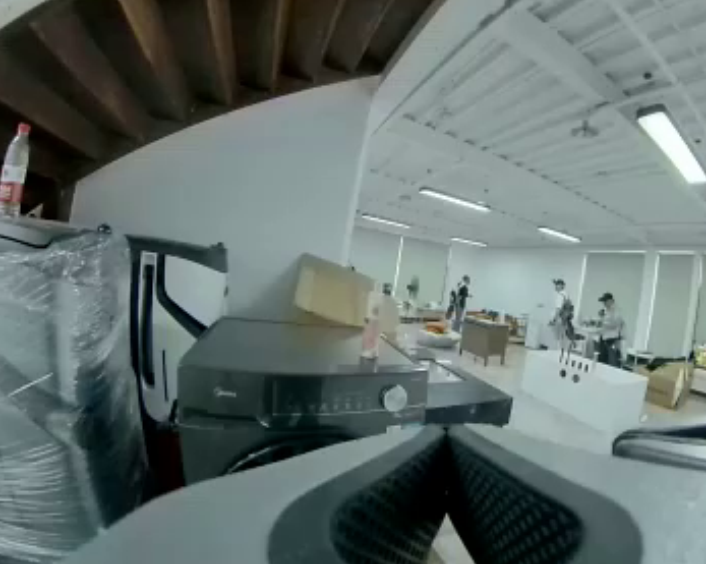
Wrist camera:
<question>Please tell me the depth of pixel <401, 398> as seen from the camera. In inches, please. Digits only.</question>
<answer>29.1</answer>
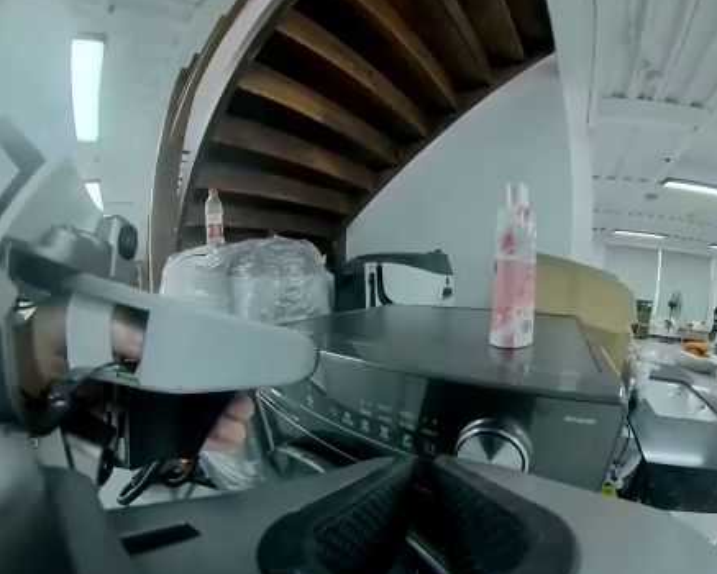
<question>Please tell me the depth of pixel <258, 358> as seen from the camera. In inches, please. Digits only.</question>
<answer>3.7</answer>
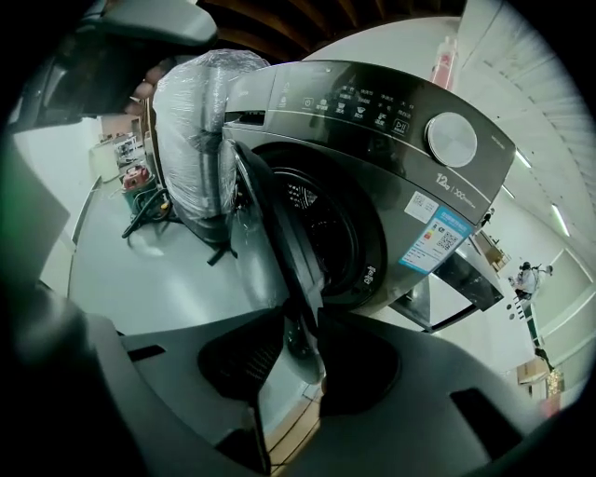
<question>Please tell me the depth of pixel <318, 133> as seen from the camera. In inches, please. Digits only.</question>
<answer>7.2</answer>
